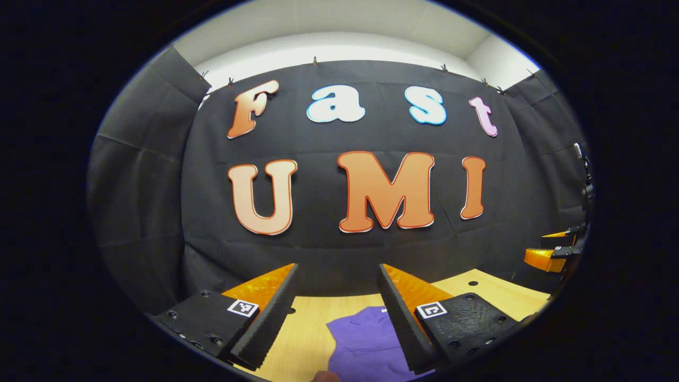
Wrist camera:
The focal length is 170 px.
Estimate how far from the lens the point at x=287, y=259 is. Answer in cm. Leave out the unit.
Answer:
65.5
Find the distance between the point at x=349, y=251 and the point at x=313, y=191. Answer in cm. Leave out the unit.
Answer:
30.5
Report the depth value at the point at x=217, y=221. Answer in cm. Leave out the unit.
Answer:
63.5
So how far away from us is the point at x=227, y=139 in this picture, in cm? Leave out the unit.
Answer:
65.2
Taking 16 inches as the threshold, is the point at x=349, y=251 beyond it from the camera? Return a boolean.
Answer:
True
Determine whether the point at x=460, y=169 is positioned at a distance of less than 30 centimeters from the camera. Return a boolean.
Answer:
False
